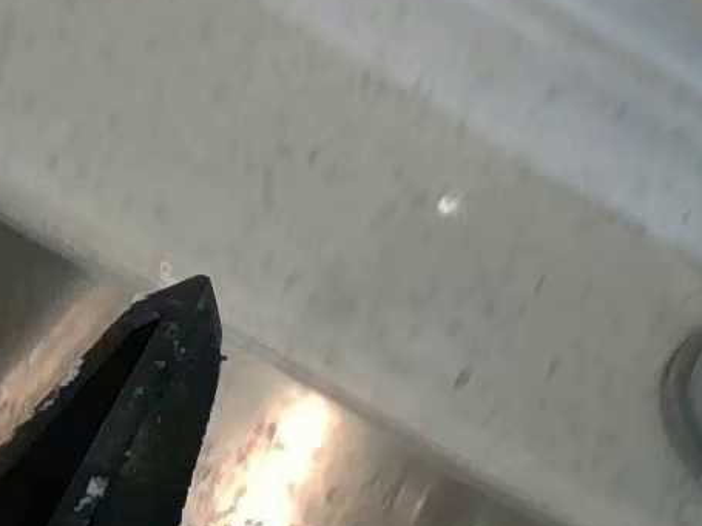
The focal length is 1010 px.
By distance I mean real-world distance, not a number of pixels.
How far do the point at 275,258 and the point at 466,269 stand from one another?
0.164 ft

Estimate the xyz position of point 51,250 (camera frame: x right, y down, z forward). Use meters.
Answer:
(-0.069, -0.002, 0.256)

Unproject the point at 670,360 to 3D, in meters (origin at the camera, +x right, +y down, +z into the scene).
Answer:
(0.088, 0.026, 0.266)

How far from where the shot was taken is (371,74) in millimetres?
294

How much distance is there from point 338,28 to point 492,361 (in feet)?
0.347

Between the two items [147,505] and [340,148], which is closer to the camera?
[147,505]

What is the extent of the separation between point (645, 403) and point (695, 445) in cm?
1.7

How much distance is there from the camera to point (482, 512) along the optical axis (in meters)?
0.249

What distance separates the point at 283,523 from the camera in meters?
0.301

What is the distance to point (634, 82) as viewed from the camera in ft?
0.880

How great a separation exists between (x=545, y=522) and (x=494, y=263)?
7.1 centimetres

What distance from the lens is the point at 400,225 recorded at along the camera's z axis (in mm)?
268

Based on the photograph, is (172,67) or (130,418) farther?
(172,67)

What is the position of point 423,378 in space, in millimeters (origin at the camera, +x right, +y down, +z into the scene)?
(18, 28, 246)

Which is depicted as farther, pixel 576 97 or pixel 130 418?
pixel 576 97

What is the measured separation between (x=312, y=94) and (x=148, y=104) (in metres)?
0.043

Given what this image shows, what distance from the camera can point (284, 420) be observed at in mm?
259

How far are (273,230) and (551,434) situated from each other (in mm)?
86

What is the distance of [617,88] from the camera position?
0.887 feet

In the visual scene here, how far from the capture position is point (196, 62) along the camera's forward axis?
0.280 metres

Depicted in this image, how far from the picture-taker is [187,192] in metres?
0.258
